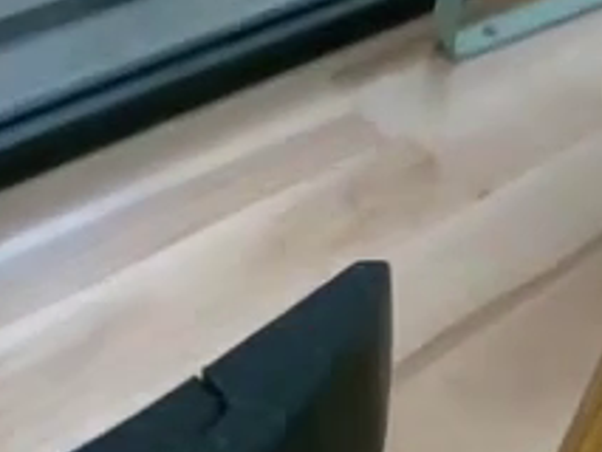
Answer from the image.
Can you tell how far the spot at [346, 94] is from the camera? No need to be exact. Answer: 38 centimeters
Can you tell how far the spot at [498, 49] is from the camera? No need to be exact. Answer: 39 centimeters
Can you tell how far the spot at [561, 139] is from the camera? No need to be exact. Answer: 36 centimeters
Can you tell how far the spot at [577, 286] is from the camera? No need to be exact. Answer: 32 centimeters
